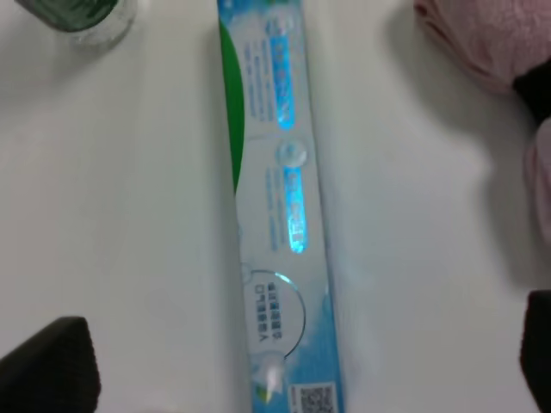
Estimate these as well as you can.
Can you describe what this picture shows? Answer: A long, narrow blue, white and green box with printed writing lies on a pale surface, with pink fabric to the right, a green and clear object at the top left, and dark gripper tips at the edges.
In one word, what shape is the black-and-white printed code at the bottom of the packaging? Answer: Square
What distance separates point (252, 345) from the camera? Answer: 25.9 centimetres
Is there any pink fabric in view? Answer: Yes, on the right.
